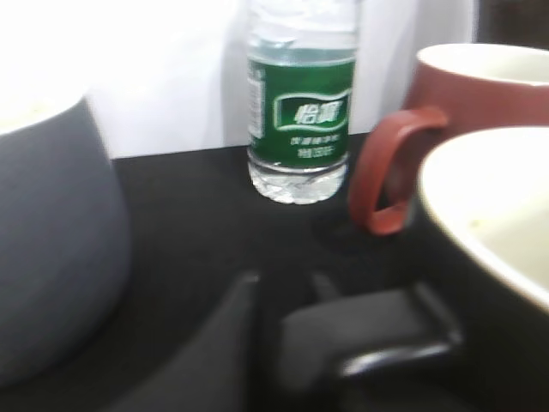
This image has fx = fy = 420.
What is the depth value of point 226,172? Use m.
0.272 m from the camera.
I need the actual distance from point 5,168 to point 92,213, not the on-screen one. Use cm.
approx 3.6 cm
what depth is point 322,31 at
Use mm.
Estimated at 200 mm.
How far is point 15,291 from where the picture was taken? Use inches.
It's about 4.6 in away.
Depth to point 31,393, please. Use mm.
Roughly 135 mm from the viewpoint.
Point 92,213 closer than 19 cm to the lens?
yes
